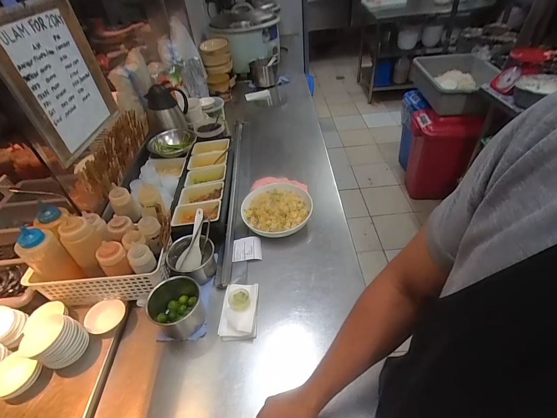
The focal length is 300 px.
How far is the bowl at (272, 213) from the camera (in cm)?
92.1
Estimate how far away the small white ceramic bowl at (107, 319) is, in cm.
71.7
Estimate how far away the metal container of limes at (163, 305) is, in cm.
70.7
